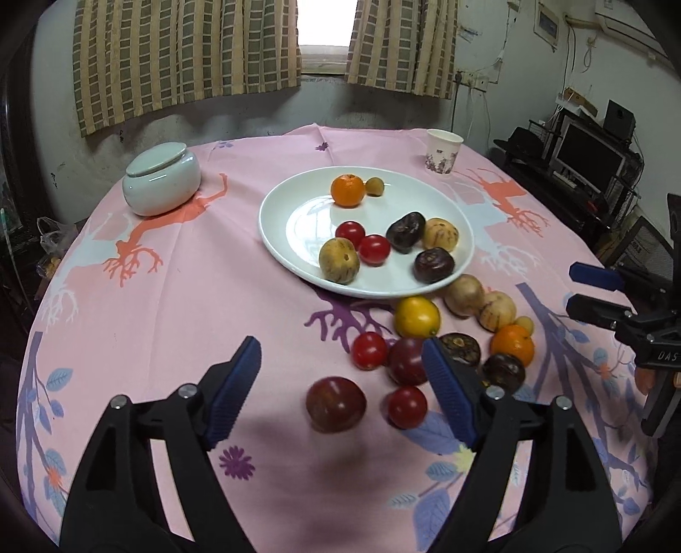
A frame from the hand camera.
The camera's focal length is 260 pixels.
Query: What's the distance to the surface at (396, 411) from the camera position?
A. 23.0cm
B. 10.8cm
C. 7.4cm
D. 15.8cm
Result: D
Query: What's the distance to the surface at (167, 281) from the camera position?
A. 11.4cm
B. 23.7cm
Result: B
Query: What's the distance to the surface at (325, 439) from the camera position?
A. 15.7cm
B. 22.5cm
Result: A
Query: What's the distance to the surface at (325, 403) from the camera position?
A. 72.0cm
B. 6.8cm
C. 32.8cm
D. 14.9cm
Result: D
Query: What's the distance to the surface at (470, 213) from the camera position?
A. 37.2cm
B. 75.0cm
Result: A
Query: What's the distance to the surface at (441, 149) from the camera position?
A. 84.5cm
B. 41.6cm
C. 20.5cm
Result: B
